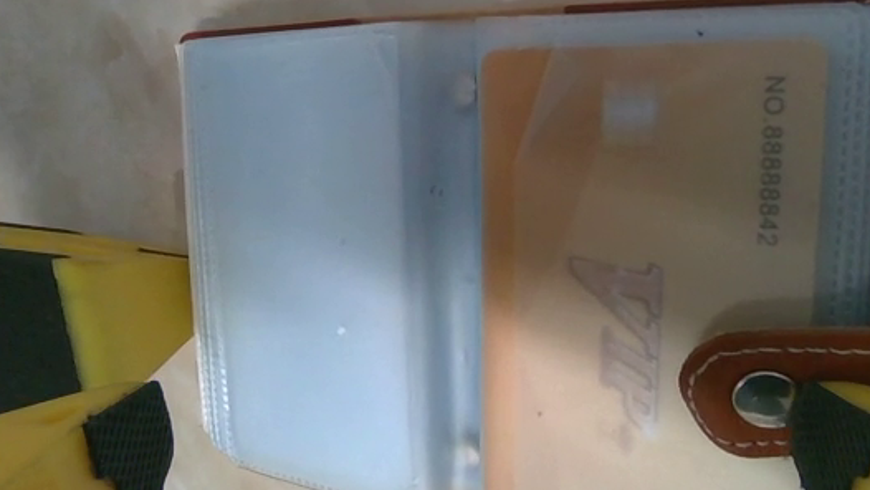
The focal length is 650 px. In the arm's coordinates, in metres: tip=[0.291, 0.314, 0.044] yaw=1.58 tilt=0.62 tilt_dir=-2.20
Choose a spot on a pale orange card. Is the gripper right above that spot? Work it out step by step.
Pale orange card: pixel (652, 171)
Where the gripper would land: (551, 360)
Gap right in the picture ≈ 0.016 m
Gap up in the picture ≈ 0.034 m
Picture right, in the arm's axes = (cos(yaw), sin(yaw)) = (cos(1.58), sin(1.58)) = (-0.009, 1.000)
Picture up, in the arm's axes = (-sin(yaw), cos(yaw)) = (-1.000, -0.009)
Move = gap right × picture right + gap up × picture up = 0.016 × (-0.009, 1.000) + 0.034 × (-1.000, -0.009) = (-0.034, 0.016) m
New position = tip + move = (0.291, 0.314) + (-0.034, 0.016) = (0.257, 0.330) m
Distance to move = √((-0.034)² + 0.016²) = 0.038 m
Lined up (within 0.02 m)? 0.038 ≥ 0.02, so no
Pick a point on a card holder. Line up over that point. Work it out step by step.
Card holder: pixel (358, 303)
Where the gripper would land: (551, 360)
Gap right in the picture ≈ -0.040 m
Gap up in the picture ≈ 0.004 m
Picture right, in the arm's axes = (cos(yaw), sin(yaw)) = (cos(1.58), sin(1.58)) = (-0.009, 1.000)
Picture up, in the arm's axes = (-sin(yaw), cos(yaw)) = (-1.000, -0.009)
Move = gap right × picture right + gap up × picture up = -0.040 × (-0.009, 1.000) + 0.004 × (-1.000, -0.009) = (-0.004, -0.040) m
New position = tip + move = (0.291, 0.314) + (-0.004, -0.040) = (0.287, 0.274) m
Distance to move = √((-0.004)² + (-0.040)²) = 0.040 m
Lined up already (within 0.02 m)? 0.040 ≥ 0.02, so no
